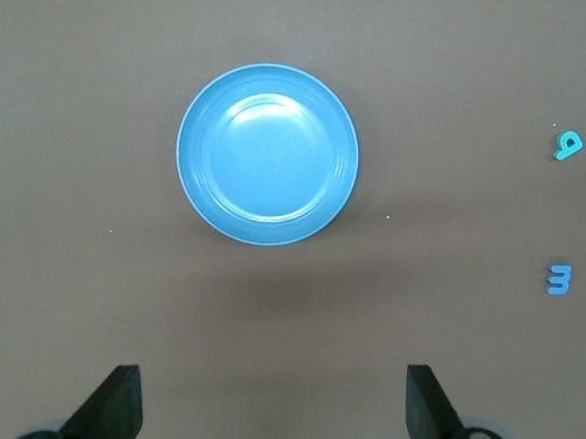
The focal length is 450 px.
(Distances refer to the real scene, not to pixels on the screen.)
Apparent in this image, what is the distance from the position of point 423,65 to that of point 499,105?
0.316 ft

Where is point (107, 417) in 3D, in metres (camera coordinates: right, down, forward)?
(-0.051, 0.055, 0.127)

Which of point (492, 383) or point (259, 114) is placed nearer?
point (259, 114)

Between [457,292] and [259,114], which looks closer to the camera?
[259,114]

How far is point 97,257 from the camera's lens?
542 millimetres

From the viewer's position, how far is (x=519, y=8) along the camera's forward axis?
0.47 meters

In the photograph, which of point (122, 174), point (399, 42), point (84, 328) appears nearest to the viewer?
point (399, 42)

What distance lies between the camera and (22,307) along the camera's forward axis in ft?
1.83

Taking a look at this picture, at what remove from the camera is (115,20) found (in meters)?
0.48

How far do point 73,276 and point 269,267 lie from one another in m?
0.24

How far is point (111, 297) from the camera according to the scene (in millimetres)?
553

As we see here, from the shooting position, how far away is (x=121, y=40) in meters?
0.49

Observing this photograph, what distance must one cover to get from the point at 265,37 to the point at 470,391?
495mm

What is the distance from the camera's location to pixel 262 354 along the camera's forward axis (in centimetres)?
56.4

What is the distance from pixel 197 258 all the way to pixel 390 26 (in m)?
0.34

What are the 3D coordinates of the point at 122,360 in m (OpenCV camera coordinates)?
(-0.212, 0.176, 0.571)

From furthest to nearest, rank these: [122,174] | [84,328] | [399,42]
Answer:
[84,328] → [122,174] → [399,42]

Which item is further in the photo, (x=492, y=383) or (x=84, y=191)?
(x=492, y=383)

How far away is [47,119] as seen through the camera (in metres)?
0.51

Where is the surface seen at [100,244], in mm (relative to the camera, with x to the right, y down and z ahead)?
(-228, 29, 539)

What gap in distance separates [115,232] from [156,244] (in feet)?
0.16

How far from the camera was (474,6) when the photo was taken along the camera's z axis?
0.47 m

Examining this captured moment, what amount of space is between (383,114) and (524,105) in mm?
159
